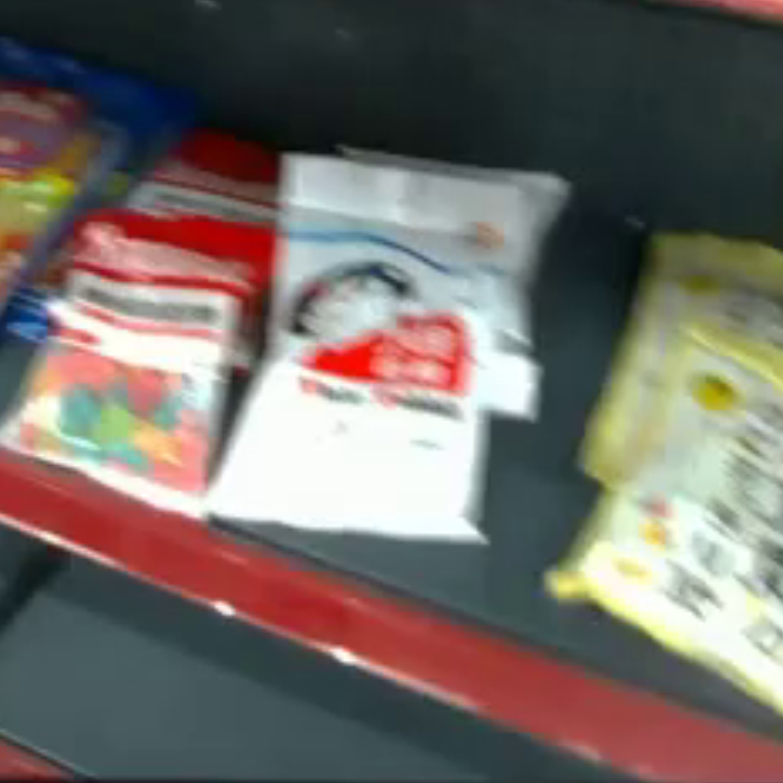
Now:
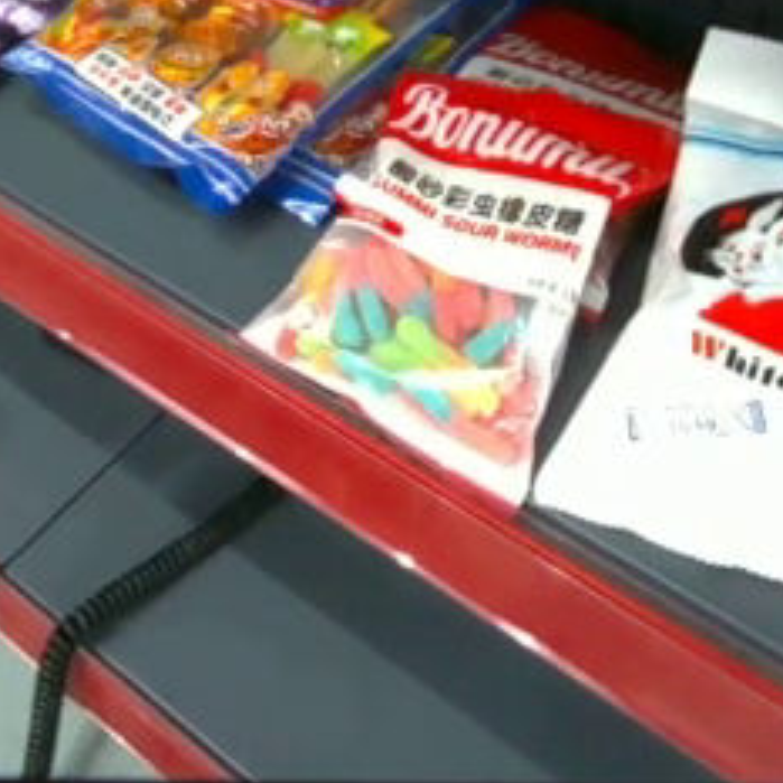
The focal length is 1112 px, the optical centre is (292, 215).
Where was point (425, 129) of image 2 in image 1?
[103, 258]
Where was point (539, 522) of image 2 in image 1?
[216, 528]
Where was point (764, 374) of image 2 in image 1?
[345, 398]
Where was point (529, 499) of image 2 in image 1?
[208, 513]
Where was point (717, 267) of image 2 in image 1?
[306, 328]
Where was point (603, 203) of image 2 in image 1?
[225, 298]
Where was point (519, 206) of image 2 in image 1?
[172, 308]
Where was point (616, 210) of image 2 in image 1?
[241, 299]
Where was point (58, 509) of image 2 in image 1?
out of view
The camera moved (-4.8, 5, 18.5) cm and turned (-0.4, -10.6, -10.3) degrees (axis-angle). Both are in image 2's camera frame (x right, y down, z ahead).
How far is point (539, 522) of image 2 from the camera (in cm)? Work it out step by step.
In image 1: (216, 528)
Lens distortion: small
With the camera's turn undone = (216, 528) rotated by (0.4, 10.6, 10.3) degrees = (367, 520)
Parallax in x = 367 - 539 = -172 px
Pixels from centre = 367 - 292 = 75 px
Depth = (focal length * move right - pixels from centre * move ahead) / parallax = (1112 * (-4.8) - 75 * 18.5) / (-172) = (-5337.6 - 1387.5) / (-172) = -6725.1 / (-172) = 39.1 cm
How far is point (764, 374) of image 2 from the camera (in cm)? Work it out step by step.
In image 1: (345, 398)
Lens distortion: small
With the camera's turn undone = (345, 398) rotated by (0.4, 10.6, 10.3) degrees = (520, 420)
Parallax in x = 520 - 764 = -244 px
Pixels from centre = 520 - 292 = 228 px
Depth = (focal length * move right - pixels from centre * move ahead) / parallax = (1112 * (-4.8) - 228 * 18.5) / (-244) = (-5337.6 - 4218) / (-244) = -9555.6 / (-244) = 39.2 cm
